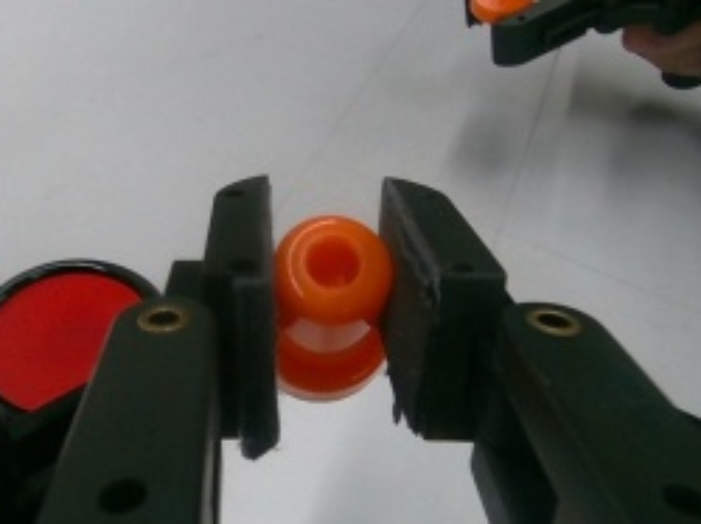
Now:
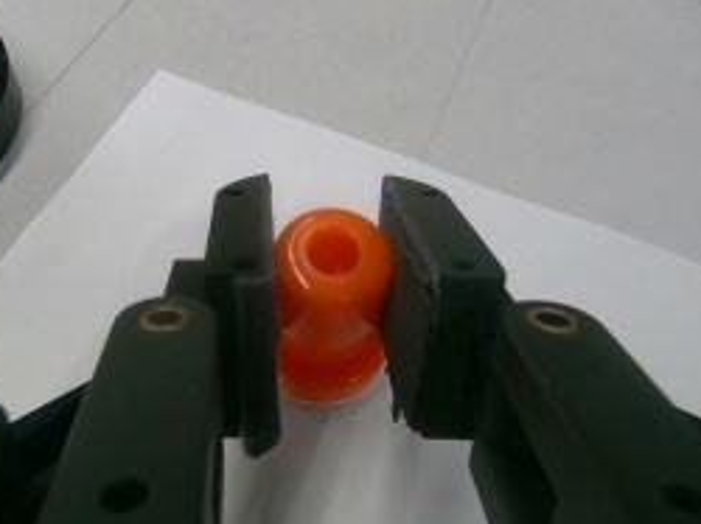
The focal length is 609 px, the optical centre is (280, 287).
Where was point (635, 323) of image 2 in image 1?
out of view
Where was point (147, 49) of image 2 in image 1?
hidden
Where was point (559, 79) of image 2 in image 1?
hidden
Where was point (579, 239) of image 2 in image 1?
hidden
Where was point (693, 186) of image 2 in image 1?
hidden
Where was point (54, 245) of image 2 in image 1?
hidden
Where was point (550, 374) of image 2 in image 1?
on the gripper
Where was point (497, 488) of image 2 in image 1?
on the gripper
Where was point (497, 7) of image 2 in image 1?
hidden
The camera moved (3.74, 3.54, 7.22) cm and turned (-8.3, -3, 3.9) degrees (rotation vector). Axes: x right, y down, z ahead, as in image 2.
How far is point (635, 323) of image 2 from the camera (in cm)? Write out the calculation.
Match in image 1: out of view, so can't triangulate
Estimated depth ≈ 12.0 cm
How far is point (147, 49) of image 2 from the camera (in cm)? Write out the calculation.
Match in image 1: hidden, so can't triangulate
Estimated depth ≈ 15.7 cm
